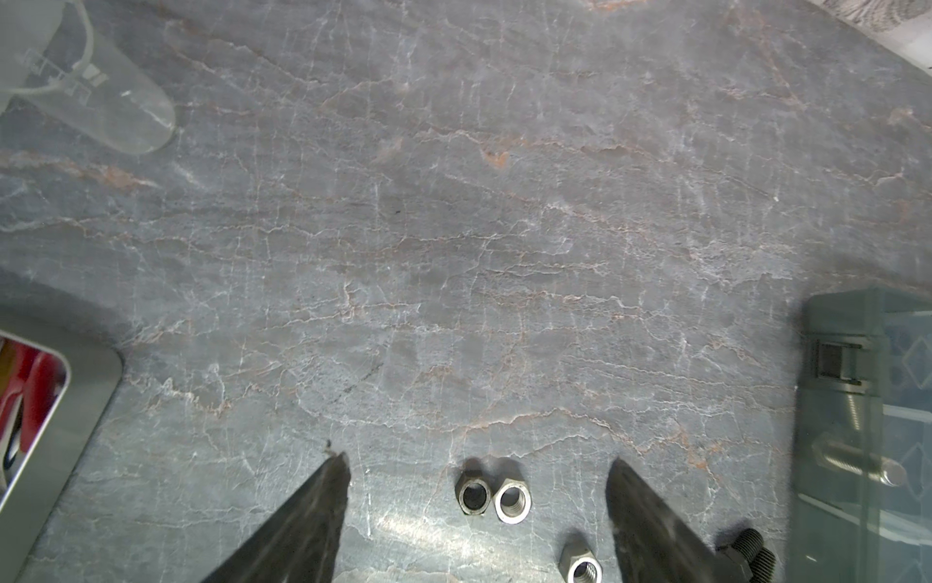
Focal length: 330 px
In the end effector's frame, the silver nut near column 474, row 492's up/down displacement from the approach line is 11.0 cm down.
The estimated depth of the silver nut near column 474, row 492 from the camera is 20.3 cm.
